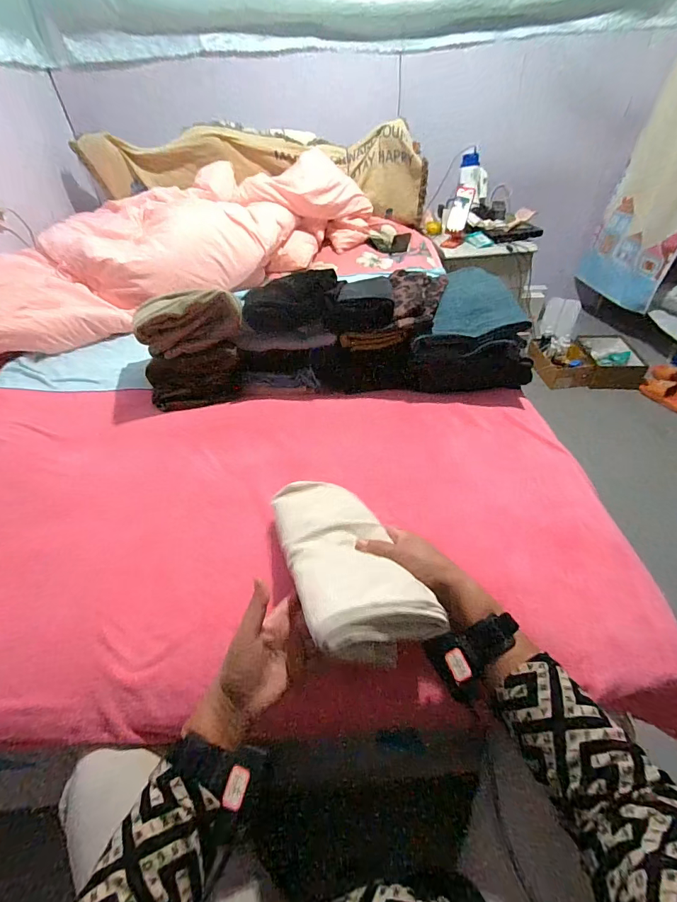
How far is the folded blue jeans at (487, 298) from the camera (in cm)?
92.3
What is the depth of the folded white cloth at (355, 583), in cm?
50.0
